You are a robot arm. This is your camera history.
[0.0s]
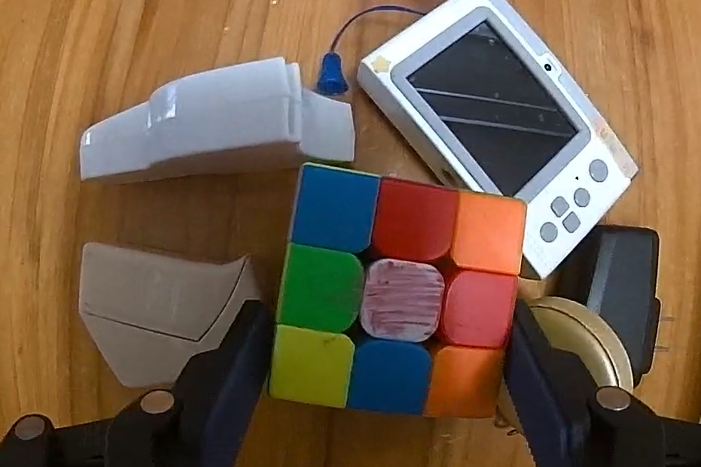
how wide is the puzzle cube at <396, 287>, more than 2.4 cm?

yes

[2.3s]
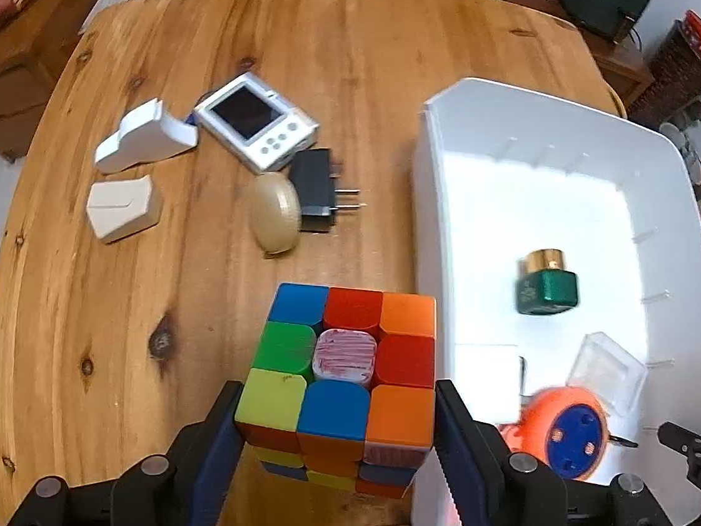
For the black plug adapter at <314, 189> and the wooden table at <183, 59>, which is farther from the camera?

the wooden table

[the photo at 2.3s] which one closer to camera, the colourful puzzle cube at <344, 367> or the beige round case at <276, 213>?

the colourful puzzle cube

